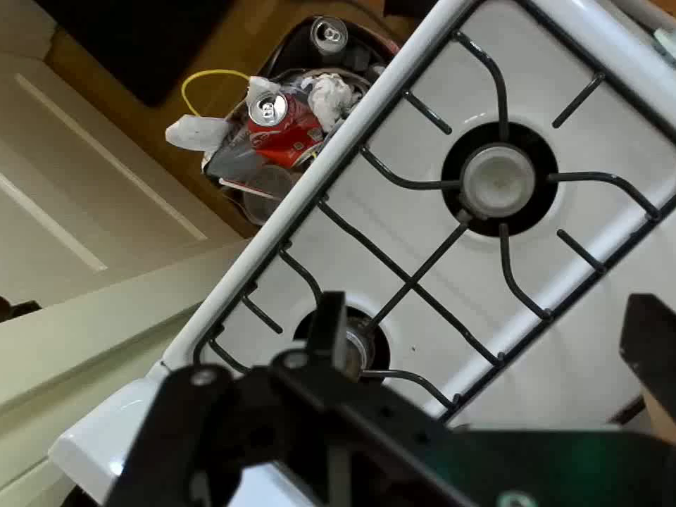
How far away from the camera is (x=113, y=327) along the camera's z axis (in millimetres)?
789

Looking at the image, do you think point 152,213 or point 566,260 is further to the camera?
point 152,213

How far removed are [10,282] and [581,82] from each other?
0.88m

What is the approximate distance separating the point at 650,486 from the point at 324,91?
2.693ft

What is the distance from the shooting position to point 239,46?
4.342ft

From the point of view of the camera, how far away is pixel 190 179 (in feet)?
4.89

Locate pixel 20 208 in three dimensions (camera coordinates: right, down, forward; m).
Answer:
(-0.594, -0.085, 1.032)

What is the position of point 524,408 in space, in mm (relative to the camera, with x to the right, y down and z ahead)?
(168, 140, 453)

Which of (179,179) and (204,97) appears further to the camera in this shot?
(179,179)

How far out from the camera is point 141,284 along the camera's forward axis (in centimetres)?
92.6

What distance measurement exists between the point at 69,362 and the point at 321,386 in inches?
26.60

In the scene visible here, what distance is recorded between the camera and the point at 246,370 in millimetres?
540

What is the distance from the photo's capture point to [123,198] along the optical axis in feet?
4.16

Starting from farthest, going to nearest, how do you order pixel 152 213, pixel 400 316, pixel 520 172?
pixel 152 213 → pixel 400 316 → pixel 520 172

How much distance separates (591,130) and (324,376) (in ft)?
1.22

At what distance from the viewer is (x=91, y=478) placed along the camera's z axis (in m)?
0.48

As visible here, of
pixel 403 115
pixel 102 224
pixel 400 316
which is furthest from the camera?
pixel 102 224

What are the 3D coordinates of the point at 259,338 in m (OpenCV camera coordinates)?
(-0.078, 0.086, 0.529)

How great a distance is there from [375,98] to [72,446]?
408 mm

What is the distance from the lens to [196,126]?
883 mm

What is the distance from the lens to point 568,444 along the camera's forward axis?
3.50 inches

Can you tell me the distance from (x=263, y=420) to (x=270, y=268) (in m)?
0.40

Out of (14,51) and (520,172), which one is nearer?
(520,172)
